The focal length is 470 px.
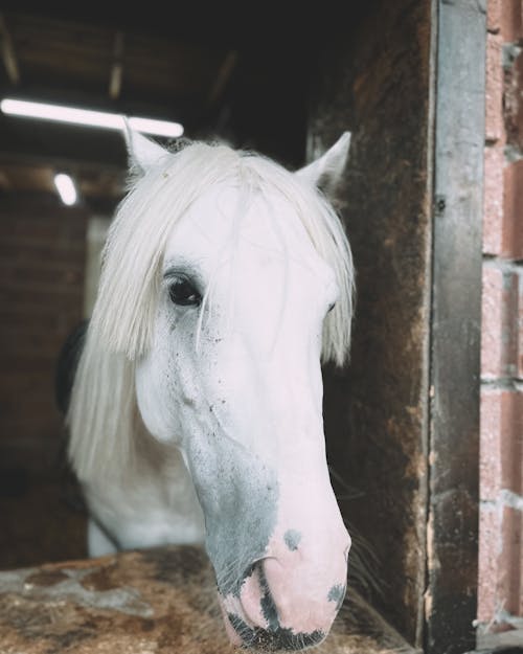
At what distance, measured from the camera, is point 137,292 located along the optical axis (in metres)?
0.83

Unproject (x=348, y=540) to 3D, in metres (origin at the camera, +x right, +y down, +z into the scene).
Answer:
(0.11, 0.28, 0.61)

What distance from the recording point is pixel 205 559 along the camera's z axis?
1.15 metres

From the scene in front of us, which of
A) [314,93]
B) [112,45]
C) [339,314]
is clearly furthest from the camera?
[112,45]

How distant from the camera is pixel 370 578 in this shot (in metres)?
0.93

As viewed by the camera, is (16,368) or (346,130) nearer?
(346,130)

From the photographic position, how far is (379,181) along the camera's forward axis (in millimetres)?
975

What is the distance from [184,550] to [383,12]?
1334 millimetres

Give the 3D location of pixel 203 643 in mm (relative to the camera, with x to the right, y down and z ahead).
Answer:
(-102, 558, 825)

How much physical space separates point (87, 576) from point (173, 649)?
32cm

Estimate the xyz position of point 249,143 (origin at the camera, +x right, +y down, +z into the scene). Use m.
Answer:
(-0.08, -1.19, 3.04)

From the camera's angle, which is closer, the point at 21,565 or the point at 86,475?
the point at 86,475

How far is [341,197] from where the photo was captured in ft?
3.77

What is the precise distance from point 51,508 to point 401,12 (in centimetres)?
429

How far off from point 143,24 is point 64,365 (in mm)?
1112

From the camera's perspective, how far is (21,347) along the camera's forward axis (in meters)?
5.06

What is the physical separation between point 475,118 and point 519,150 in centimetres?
11

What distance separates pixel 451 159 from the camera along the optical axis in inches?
32.0

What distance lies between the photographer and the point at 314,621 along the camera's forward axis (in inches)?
22.8

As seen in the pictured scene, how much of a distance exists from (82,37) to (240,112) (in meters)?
0.99

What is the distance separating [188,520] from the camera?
129 centimetres

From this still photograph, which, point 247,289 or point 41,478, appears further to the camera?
point 41,478

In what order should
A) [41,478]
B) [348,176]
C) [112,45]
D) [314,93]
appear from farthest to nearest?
[41,478]
[112,45]
[314,93]
[348,176]
